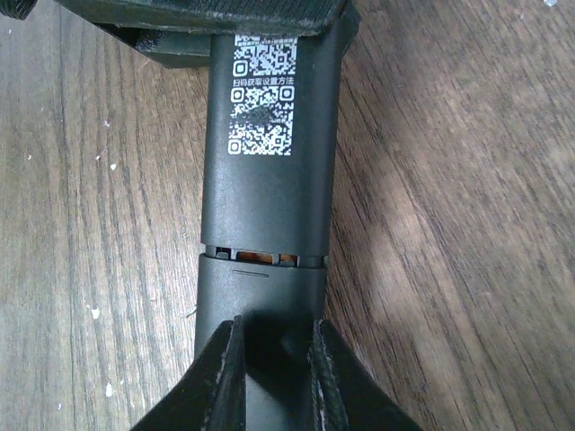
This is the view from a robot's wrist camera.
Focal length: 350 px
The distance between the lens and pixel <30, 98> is 21.6 cm.
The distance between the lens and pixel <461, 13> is 11.5 cm.
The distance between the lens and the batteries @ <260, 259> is 9.9 cm.
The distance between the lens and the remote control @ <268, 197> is 9.5 cm.
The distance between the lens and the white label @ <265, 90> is 9.6 cm.
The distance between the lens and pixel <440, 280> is 10.1 cm.
